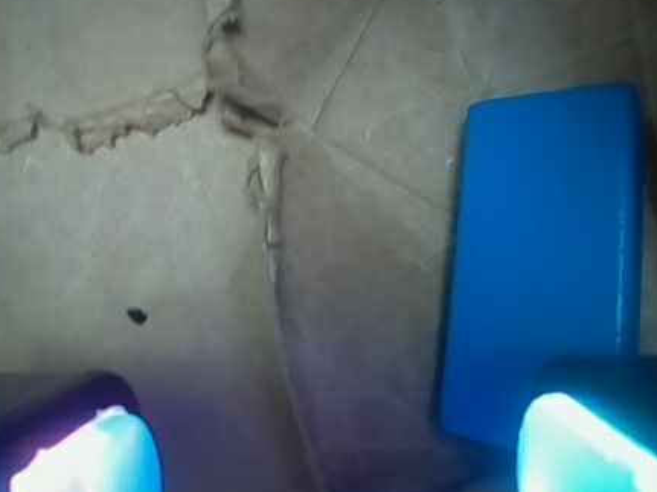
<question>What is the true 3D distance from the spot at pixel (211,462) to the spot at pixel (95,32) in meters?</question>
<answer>0.093</answer>
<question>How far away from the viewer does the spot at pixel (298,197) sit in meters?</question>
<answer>0.107</answer>
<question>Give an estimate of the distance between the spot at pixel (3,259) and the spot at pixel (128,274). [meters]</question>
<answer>0.025</answer>
